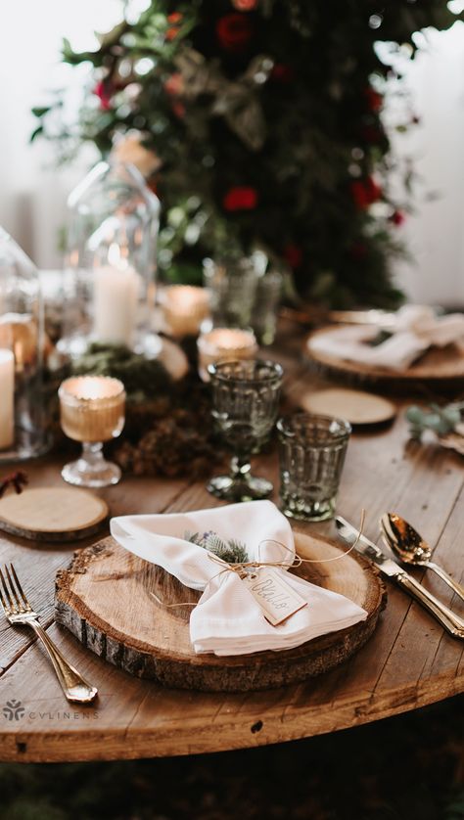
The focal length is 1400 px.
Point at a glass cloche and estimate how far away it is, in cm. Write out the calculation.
Pixel: (110, 261)
Edges: (106, 343), (116, 161)
Apparent size = sqrt((116 - 106)**2 + (343 - 161)**2) = 182 px
Physical size ~ 26.6 cm
Distance = focal length * physical size / apparent size = 1400 * 26.6 / 182 = 204.6 cm
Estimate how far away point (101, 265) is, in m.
2.071
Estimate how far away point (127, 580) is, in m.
1.341
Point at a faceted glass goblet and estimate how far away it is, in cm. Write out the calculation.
Pixel: (244, 422)
Edges: (239, 500), (248, 361)
Apparent size = sqrt((248 - 239)**2 + (500 - 361)**2) = 139 px
Physical size ~ 15.9 cm
Distance = focal length * physical size / apparent size = 1400 * 15.9 / 139 = 160.1 cm
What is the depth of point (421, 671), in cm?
127.4
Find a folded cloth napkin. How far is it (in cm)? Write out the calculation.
Pixel: (224, 587)
Edges: (113, 519), (344, 628)
Apparent size = sqrt((344 - 113)**2 + (628 - 519)**2) = 255 px
Physical size ~ 24.0 cm
Distance = focal length * physical size / apparent size = 1400 * 24.0 / 255 = 131.8 cm
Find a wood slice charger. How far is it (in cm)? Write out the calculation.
Pixel: (163, 632)
Edges: (58, 615), (375, 626)
Apparent size = sqrt((375 - 58)**2 + (626 - 615)**2) = 317 px
Physical size ~ 29.0 cm
Distance = focal length * physical size / apparent size = 1400 * 29.0 / 317 = 128.1 cm
